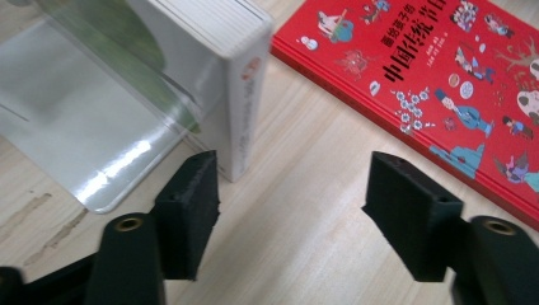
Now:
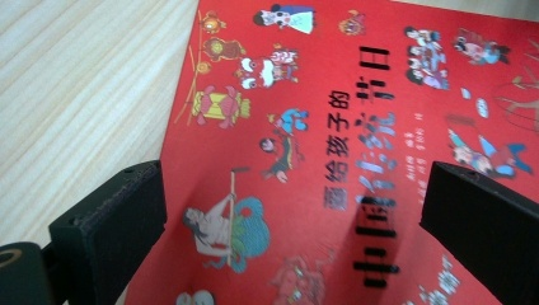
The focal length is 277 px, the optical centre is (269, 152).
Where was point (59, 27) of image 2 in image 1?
out of view
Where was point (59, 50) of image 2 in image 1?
out of view
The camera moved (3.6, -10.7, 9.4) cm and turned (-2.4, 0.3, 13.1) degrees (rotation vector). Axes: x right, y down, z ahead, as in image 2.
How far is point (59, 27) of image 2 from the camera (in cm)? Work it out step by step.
Match in image 1: out of view, so can't triangulate
Depth by eye ~ 14.2 cm
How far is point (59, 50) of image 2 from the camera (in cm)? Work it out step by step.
Match in image 1: out of view, so can't triangulate
Depth by eye ~ 13.8 cm
